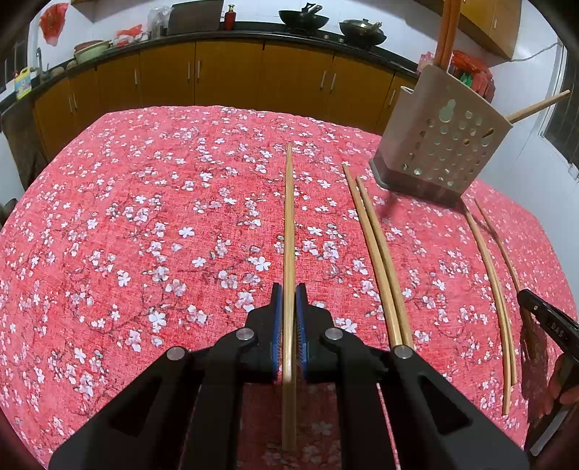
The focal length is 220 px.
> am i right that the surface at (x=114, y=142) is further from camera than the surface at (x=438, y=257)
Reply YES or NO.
YES
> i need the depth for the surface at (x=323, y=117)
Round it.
48 inches
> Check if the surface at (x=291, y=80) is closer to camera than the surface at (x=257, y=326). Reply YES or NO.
NO
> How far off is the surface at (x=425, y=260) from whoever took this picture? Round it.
7 inches
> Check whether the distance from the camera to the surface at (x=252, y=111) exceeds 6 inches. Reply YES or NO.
YES
